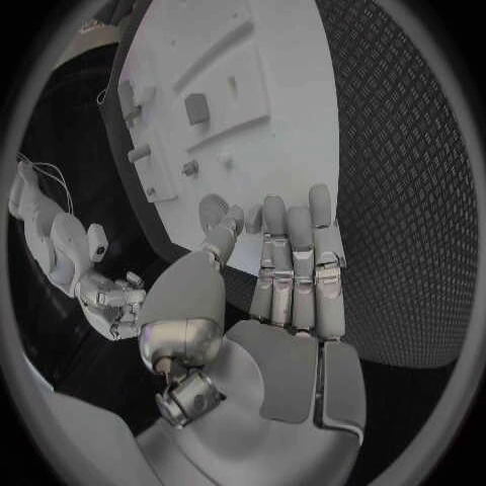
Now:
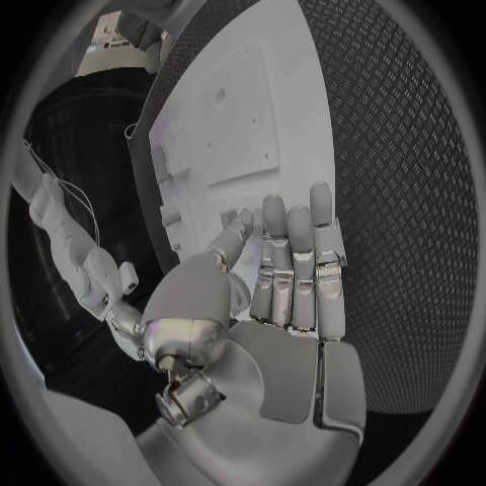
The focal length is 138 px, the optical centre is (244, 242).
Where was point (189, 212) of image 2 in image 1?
[159, 139]
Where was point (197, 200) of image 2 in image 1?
[166, 120]
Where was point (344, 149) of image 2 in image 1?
moved
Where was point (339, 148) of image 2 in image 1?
moved
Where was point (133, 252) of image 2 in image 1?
[119, 231]
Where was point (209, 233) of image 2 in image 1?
[180, 153]
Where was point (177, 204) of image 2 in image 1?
[146, 137]
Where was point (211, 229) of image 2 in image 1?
[181, 146]
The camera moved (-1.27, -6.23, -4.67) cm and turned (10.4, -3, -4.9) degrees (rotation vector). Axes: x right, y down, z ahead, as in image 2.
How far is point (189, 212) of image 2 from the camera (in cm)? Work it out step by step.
Match in image 1: (159, 139)
Lens distortion: too large to triangulate
Estimated depth: about 24.6 cm
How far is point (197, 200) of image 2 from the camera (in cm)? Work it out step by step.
Match in image 1: (166, 120)
Lens distortion: too large to triangulate
Estimated depth: about 22.4 cm
